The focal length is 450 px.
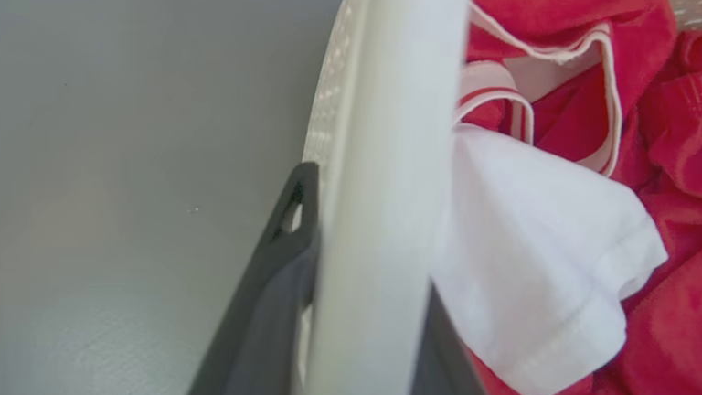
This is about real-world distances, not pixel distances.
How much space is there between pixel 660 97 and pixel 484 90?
73 mm

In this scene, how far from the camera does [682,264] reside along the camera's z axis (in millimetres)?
163

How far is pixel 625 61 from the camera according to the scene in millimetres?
161

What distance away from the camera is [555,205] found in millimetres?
139

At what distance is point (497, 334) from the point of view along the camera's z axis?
0.145m

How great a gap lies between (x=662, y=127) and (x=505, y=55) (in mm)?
65

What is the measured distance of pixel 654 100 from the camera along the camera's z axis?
0.172 m

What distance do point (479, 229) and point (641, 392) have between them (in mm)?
85

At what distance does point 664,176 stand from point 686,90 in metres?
0.033

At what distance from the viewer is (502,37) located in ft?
0.519

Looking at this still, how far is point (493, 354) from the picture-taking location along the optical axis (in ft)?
0.481

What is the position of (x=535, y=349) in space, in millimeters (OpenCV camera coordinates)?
(54, 45, 139)

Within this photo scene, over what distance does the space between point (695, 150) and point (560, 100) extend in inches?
1.88

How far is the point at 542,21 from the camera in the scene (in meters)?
0.159

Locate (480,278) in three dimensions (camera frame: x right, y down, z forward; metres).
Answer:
(0.039, 0.024, 0.142)

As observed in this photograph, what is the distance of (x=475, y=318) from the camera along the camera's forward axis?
14.5 cm

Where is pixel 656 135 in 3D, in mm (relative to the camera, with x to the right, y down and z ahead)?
(114, -23, 171)
